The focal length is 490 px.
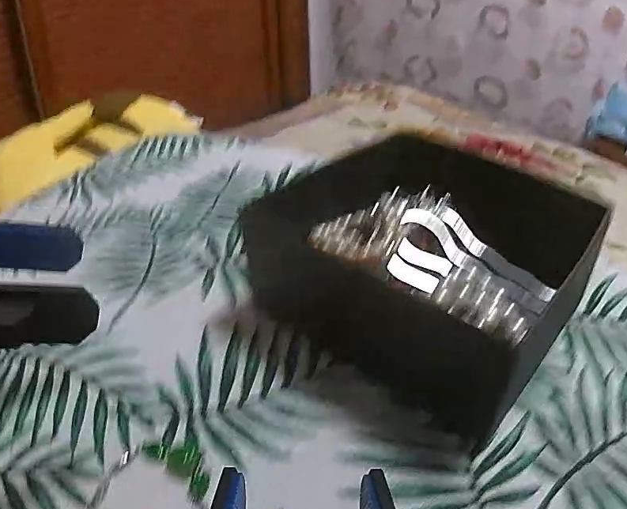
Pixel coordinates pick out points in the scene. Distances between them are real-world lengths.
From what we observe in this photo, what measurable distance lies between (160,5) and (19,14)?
33.5 cm

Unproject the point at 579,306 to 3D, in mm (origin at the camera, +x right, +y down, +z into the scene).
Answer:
(141, 21, 231)

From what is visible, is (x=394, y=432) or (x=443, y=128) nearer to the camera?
(x=394, y=432)

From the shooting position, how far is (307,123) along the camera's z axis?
3.833ft

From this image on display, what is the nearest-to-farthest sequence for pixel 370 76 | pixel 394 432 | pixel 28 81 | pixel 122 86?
pixel 394 432, pixel 28 81, pixel 122 86, pixel 370 76

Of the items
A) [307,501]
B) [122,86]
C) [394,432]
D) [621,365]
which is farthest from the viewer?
[122,86]

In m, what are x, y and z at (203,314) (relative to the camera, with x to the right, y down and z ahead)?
(-0.054, 0.029, 0.236)

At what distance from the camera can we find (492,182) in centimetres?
24.7

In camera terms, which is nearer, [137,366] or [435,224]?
[137,366]

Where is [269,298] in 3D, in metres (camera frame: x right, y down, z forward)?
(-0.020, 0.020, 0.221)

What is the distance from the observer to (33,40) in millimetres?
740

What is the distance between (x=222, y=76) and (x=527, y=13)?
4.252 ft

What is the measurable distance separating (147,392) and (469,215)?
18.9 centimetres

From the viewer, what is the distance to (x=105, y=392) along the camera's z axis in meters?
0.195

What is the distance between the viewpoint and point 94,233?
1.025ft

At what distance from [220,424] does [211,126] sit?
1.147 m

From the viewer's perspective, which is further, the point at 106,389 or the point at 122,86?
the point at 122,86

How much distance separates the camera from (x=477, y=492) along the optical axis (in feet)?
0.492

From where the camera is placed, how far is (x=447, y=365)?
0.518 feet

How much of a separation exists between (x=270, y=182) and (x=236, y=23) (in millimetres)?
1013

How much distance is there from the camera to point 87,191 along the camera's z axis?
0.373 meters

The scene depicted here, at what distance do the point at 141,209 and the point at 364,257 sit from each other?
0.623 ft

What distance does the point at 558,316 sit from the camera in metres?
0.176
